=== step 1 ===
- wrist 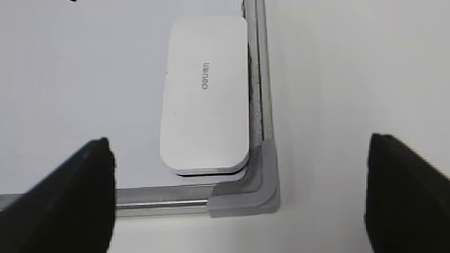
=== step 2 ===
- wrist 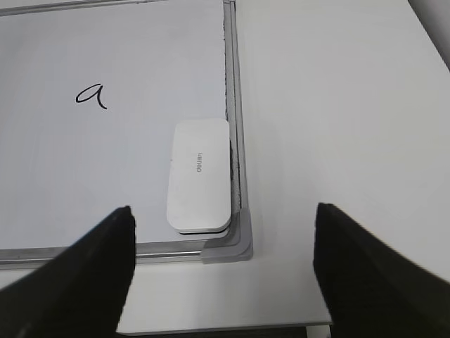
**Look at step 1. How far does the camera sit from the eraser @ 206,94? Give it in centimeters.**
35.1

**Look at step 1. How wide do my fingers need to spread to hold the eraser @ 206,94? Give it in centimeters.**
6.1

